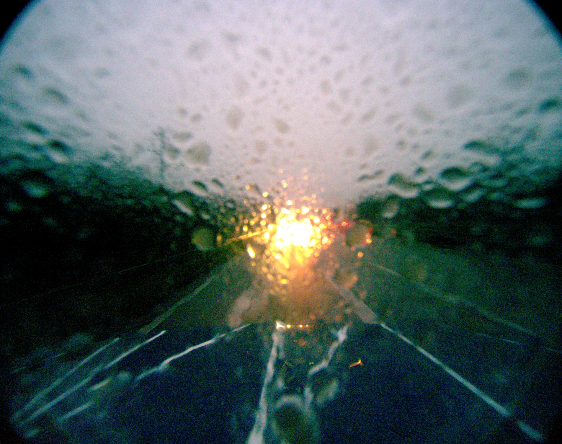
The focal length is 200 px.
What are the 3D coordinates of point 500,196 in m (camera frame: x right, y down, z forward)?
(34.27, -4.26, 31.00)

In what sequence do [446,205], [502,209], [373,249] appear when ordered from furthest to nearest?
[446,205], [502,209], [373,249]

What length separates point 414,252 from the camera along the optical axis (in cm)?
1007

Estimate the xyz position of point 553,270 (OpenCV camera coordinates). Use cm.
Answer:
(826, 141, 599)

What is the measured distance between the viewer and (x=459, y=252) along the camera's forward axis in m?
9.81

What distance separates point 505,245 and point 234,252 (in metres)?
13.8

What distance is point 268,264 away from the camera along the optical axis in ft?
26.7

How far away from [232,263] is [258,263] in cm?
121

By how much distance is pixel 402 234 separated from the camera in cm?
1621

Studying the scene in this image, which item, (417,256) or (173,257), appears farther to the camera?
(173,257)

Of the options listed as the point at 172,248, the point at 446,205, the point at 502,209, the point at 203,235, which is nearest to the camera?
the point at 172,248

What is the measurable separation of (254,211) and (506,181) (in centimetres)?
5642

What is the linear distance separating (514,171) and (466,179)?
22.6 m

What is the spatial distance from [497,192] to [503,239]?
35.9m

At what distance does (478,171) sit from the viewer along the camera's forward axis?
190 ft

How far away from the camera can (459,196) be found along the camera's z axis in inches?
1708

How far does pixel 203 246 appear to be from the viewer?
881 inches

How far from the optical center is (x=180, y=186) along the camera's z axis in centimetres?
2219

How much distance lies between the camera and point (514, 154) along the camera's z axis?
1425 inches

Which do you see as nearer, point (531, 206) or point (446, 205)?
point (531, 206)

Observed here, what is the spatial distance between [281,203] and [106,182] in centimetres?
1722

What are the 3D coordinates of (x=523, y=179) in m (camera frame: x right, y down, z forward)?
(51.88, -9.67, 42.36)

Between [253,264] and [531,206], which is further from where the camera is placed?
[531,206]
